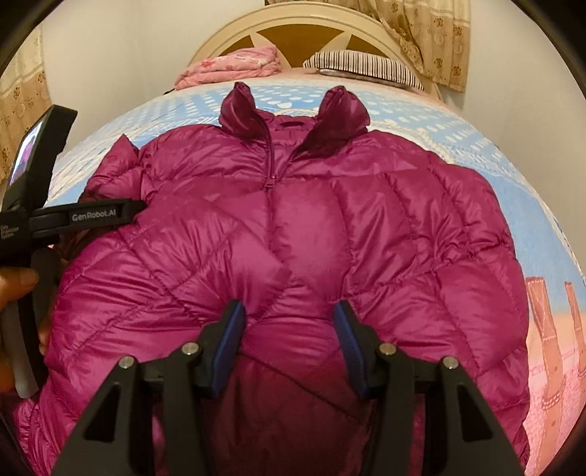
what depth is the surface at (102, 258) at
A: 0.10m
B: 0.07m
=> A: 0.10m
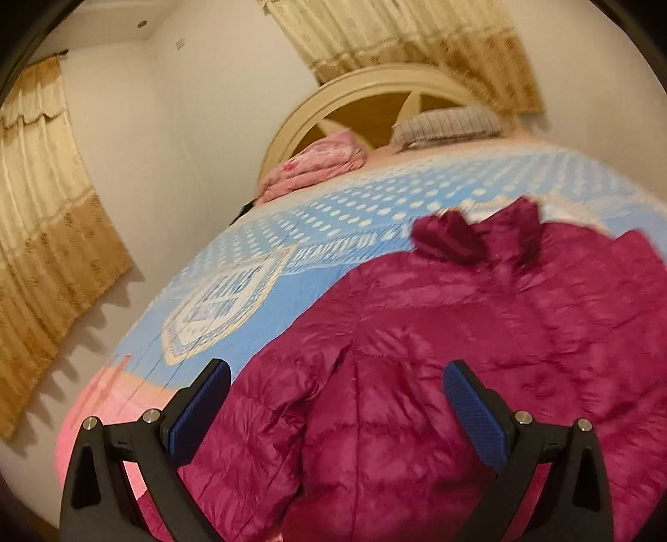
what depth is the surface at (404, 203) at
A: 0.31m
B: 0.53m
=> B: 0.53m
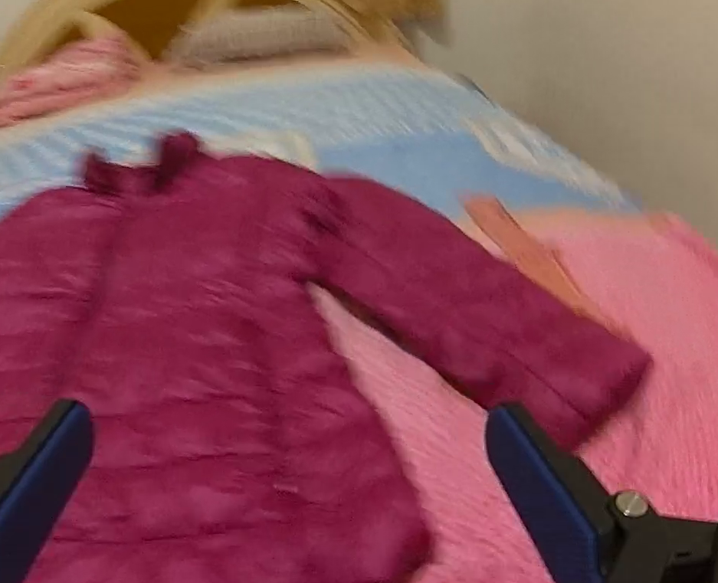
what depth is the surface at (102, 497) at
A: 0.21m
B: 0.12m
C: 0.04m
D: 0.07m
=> A: 0.21m
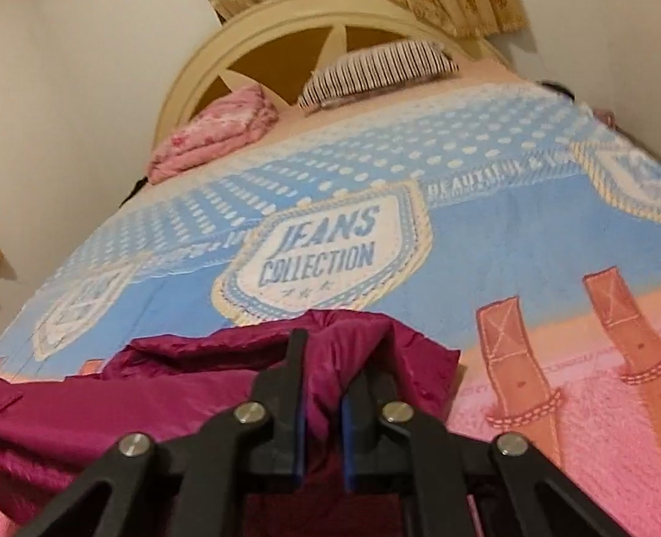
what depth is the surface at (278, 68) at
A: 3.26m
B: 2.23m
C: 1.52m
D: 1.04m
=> C: 1.52m
